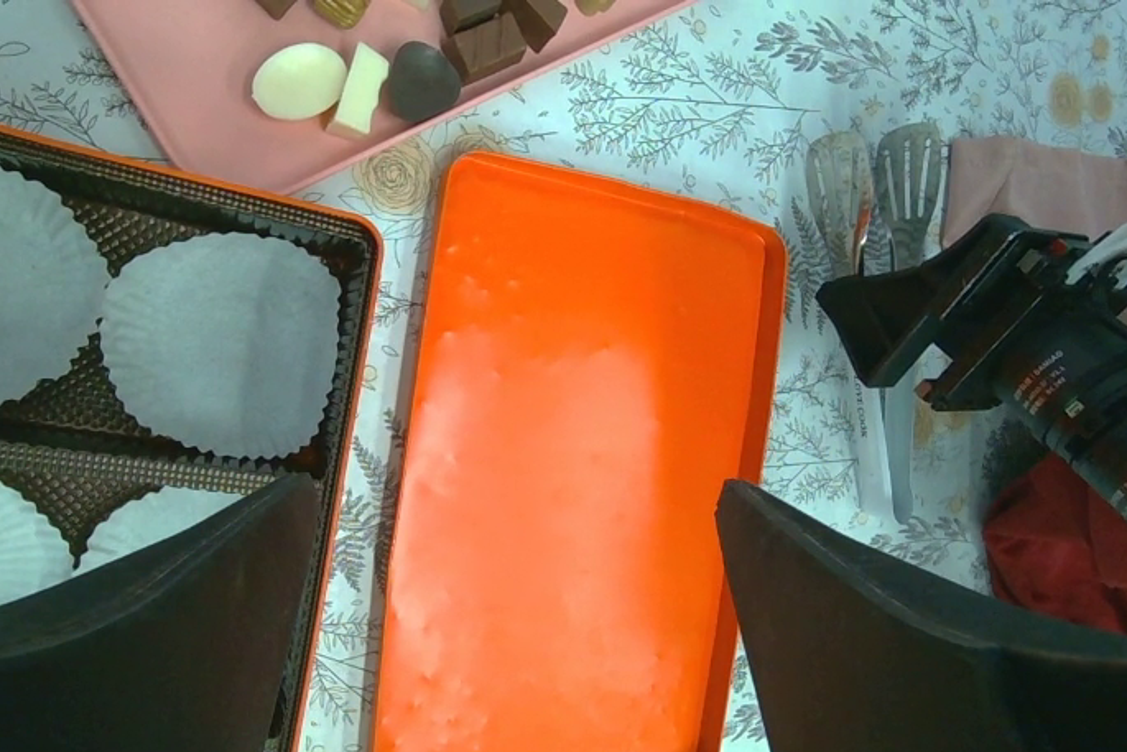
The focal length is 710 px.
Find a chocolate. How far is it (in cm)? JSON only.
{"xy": [422, 83], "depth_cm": 30.6}
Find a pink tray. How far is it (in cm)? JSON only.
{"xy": [190, 48], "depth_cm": 28.6}
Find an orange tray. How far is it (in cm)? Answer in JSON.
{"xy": [606, 313], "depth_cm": 37.4}
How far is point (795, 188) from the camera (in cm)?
41.8
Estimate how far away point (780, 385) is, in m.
0.425
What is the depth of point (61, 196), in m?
0.256
